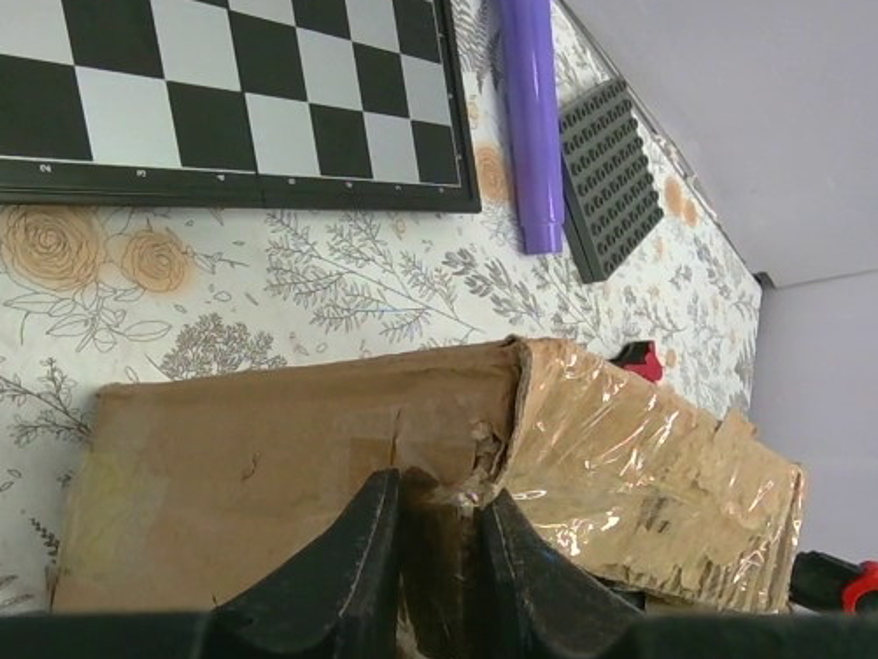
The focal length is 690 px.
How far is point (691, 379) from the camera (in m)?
0.693
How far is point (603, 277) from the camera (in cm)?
53.4
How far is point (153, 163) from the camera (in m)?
0.274
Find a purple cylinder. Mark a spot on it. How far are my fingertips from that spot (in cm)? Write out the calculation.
Where the fingertips would meet: at (442, 498), depth ≈ 14.9 cm
Purple cylinder: at (542, 181), depth ≈ 46.7 cm
Ahead = object depth − fingertip depth = 46.7 − 14.9 = 31.8 cm
Right of the fingertips ≈ 6.5 cm
Down from the fingertips ≈ -17.7 cm
Straight-line distance = √(ahead² + right² + down²) = √(31.8² + 6.5² + (-17.7)²) = 37.0 cm
